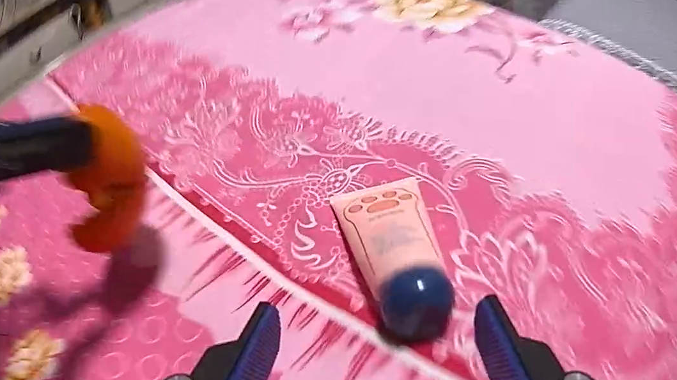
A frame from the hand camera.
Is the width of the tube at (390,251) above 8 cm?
No
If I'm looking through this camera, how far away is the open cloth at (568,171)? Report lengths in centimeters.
Depth: 23.3 cm.
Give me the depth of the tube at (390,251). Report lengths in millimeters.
About 174 mm.
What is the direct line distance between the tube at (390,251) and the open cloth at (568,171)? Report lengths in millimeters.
Estimated: 139 mm.
